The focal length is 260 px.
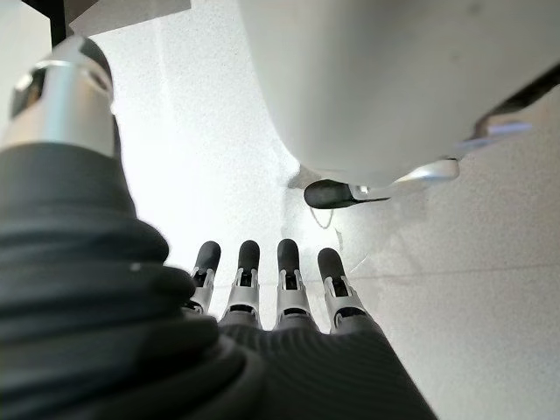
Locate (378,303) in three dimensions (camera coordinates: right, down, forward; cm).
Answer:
(25.8, 19.7, 55.9)

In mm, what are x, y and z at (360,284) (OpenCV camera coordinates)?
(223, 159, 564)

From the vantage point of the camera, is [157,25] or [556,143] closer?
[556,143]

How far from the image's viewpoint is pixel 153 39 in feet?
2.06

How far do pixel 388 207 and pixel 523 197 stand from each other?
241 millimetres

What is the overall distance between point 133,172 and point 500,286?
841 millimetres

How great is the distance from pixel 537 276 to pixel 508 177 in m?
0.20

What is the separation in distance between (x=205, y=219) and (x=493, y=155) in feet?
2.00

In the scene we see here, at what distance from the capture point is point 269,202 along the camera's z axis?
59.6 centimetres

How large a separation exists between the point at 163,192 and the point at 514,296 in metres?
0.78

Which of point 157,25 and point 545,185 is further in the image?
point 157,25

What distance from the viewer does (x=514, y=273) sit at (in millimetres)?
501

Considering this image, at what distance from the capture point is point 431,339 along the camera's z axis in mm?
541

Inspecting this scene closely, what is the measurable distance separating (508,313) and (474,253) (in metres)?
0.14

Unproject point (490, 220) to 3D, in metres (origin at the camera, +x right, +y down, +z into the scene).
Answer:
(0.454, 0.019, 0.507)

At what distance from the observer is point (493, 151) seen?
0.50 metres

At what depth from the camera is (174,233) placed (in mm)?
644

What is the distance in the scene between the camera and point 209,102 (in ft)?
2.00

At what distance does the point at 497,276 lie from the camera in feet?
1.67

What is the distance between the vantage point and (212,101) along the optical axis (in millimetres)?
608
